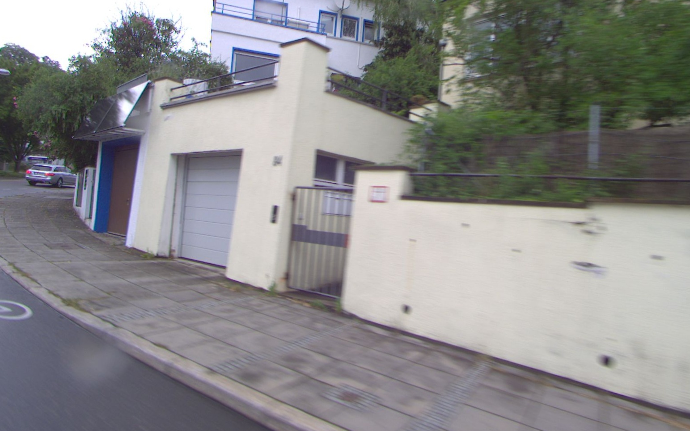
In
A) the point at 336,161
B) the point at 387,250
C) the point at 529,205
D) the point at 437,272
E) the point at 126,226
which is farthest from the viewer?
the point at 126,226

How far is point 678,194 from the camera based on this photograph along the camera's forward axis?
14.1 feet

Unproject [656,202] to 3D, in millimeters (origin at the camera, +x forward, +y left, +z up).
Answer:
(4335, -3125, 123)

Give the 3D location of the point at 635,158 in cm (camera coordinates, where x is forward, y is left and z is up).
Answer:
(438, -295, 56)

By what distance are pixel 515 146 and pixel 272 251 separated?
12.0ft

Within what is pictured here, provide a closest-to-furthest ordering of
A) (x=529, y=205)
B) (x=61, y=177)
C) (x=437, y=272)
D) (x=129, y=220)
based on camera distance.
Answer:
(x=529, y=205), (x=437, y=272), (x=129, y=220), (x=61, y=177)

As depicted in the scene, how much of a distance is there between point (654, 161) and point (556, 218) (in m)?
1.15

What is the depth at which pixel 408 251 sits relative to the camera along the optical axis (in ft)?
17.2

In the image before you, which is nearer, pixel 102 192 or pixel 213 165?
pixel 213 165

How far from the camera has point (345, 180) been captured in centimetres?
766

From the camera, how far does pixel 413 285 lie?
5182 millimetres

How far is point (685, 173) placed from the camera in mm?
4311

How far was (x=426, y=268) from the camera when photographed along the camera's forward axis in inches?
202

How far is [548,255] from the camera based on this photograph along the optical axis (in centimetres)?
444

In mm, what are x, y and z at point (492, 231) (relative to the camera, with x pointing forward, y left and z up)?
(4762, -1605, -171)

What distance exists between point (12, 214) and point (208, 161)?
26.6 ft

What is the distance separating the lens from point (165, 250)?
8919 millimetres

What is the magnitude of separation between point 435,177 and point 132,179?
331 inches

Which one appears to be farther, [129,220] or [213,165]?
[129,220]

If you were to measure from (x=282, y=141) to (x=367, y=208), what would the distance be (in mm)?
1933

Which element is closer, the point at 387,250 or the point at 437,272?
the point at 437,272

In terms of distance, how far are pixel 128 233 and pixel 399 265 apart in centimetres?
690

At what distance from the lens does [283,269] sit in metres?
6.62
